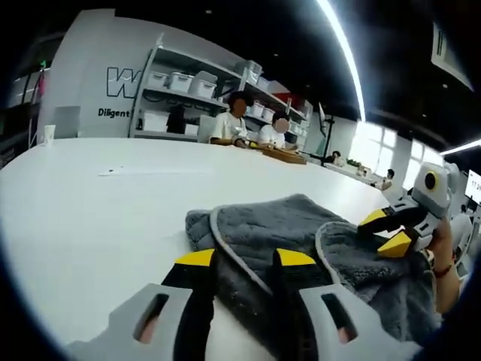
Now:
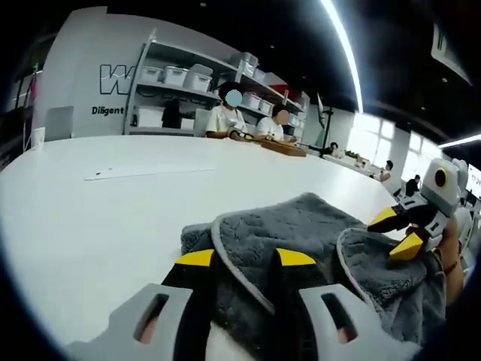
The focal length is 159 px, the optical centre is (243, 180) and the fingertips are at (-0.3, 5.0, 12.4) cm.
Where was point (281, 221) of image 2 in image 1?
[271, 215]
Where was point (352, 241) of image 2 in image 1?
[333, 233]
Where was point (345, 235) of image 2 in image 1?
[326, 227]
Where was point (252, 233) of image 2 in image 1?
[244, 221]
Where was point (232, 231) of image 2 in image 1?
[227, 218]
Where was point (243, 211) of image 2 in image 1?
[238, 205]
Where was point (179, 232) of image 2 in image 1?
[185, 216]
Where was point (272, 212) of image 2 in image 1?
[264, 208]
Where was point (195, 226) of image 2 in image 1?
[197, 211]
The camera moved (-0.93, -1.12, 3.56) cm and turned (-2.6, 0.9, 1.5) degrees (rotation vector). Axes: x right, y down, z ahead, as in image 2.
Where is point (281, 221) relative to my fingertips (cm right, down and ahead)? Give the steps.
Same point in image 1: (271, 215)
Lens distortion: too large to triangulate
Depth ≈ 17.9 cm
Right of the camera ≈ 4.5 cm
Down from the camera ≈ 4.8 cm
From the fingertips = (right, down, depth) - fingertips = (4.5, 4.8, 17.9) - (-0.3, 5.0, 12.4) = (4.8, -0.2, 5.5) cm
Would closing now pinch that exact spot? no
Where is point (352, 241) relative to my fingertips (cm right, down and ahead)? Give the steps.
Same point in image 1: (333, 233)
Lens distortion: too large to triangulate
Depth ≈ 13.2 cm
Right of the camera ≈ 11.8 cm
Down from the camera ≈ 6.6 cm
From the fingertips = (right, down, depth) - fingertips = (11.8, 6.6, 13.2) - (-0.3, 5.0, 12.4) = (12.1, 1.6, 0.8) cm
Would closing now pinch that exact spot? no
